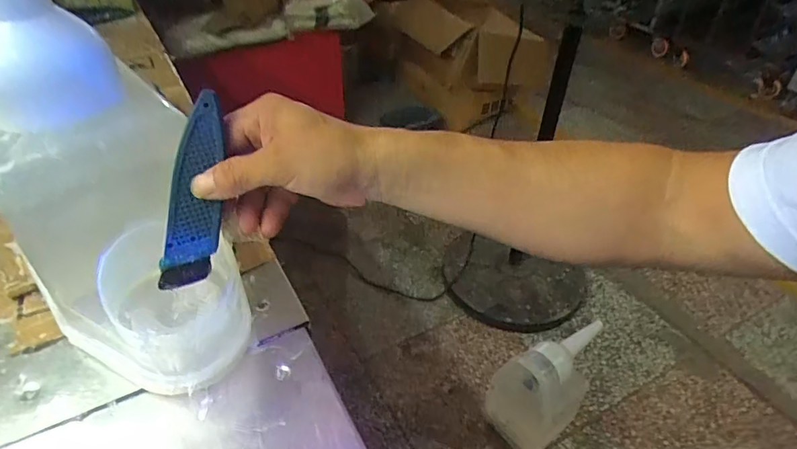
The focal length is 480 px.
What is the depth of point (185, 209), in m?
0.327
